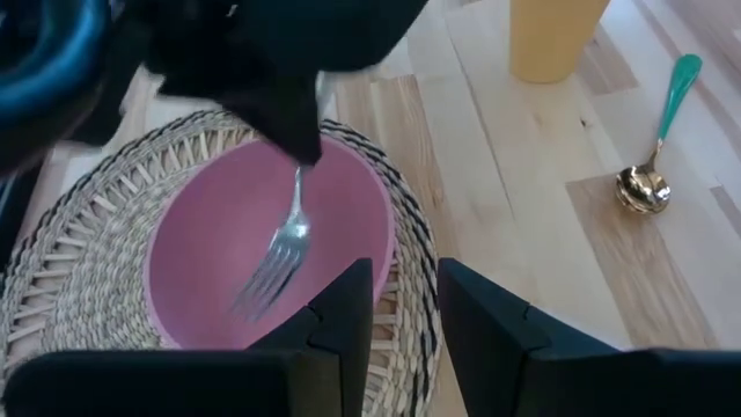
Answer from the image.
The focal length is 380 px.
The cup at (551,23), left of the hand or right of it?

Right.

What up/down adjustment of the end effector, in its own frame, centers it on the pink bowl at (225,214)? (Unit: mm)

36 millimeters down.

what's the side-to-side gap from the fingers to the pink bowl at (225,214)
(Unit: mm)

115 millimeters to the left.

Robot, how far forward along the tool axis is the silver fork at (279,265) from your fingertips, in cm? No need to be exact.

About 15 centimeters.

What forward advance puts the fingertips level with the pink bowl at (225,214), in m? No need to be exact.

About 0.15 meters.

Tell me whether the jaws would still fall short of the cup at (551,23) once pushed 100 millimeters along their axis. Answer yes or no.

Yes.

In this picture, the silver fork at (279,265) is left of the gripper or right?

Left.

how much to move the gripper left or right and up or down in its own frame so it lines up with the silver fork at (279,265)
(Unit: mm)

81 millimeters to the left; 78 millimeters down.

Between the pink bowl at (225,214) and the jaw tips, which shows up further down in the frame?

The jaw tips.

